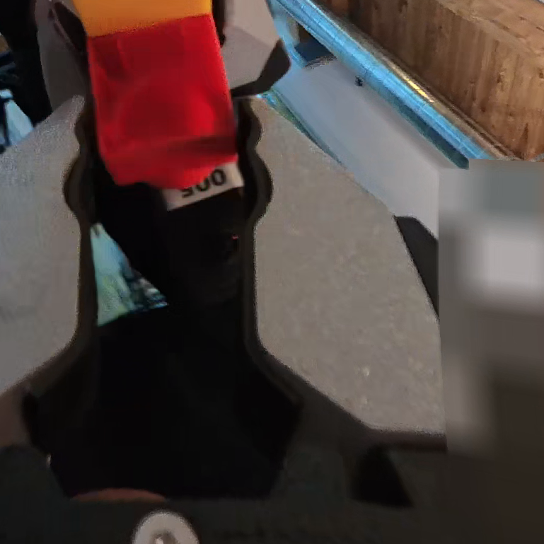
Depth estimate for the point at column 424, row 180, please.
4.25 m.
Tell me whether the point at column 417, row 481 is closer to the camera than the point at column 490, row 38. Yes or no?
Yes.
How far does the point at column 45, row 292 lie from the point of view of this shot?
0.08 m.
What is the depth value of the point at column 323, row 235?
0.09 m.
